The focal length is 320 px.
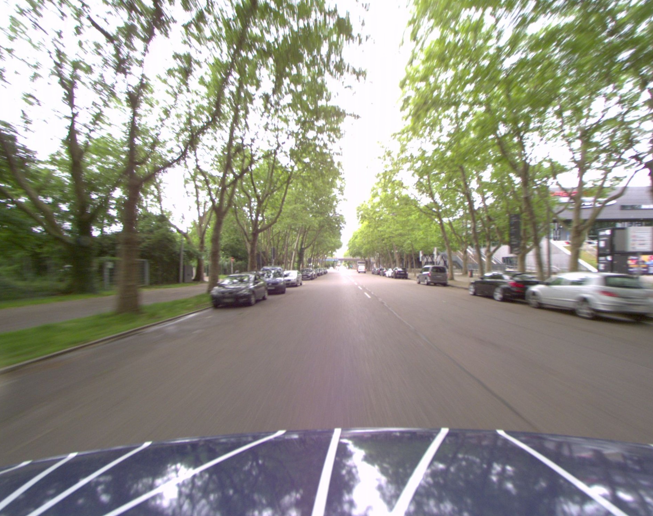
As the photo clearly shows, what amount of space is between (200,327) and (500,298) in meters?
12.7

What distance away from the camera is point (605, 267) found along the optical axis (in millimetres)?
41883

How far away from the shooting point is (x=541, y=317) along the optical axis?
9.82 meters

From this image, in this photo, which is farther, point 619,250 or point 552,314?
point 619,250

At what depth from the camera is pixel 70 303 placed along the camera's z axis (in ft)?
49.6

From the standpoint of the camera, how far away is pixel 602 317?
1031 centimetres

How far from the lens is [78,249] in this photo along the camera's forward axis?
1781cm

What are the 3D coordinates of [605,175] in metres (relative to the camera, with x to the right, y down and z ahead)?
(27.03, -7.98, 29.86)

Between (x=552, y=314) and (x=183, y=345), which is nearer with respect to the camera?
(x=183, y=345)

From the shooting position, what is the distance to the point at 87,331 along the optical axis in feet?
28.7

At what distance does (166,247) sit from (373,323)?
25.7 metres

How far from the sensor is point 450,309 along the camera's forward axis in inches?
447

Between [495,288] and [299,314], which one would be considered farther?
[495,288]

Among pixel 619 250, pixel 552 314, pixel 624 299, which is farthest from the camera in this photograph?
pixel 619 250

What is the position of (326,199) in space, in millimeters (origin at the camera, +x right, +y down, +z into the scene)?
(151, -7869, 43154)

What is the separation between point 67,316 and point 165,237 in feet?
55.5

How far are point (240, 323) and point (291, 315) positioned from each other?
184 cm

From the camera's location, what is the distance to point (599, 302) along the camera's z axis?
8.77m

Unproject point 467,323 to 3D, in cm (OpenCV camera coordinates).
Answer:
(408, 187, 887)

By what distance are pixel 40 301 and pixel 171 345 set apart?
12855 millimetres

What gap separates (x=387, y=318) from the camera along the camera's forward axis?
944 centimetres

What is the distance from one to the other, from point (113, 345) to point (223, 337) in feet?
8.35

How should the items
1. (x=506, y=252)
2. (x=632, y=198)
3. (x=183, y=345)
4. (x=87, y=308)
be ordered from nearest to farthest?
(x=183, y=345) → (x=87, y=308) → (x=632, y=198) → (x=506, y=252)
